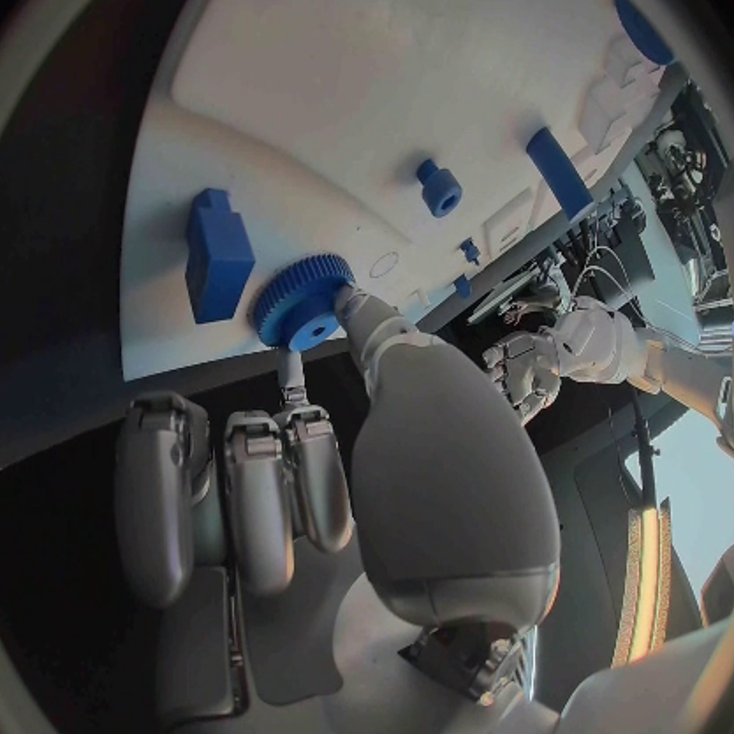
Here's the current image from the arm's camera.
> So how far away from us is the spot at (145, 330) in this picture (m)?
0.076 m
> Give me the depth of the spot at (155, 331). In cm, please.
8.2 cm
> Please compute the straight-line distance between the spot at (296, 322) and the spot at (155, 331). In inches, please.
2.7 in
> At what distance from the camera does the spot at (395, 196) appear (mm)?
86 mm
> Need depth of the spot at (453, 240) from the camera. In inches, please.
7.4 in
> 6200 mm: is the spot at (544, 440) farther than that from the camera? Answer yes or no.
No
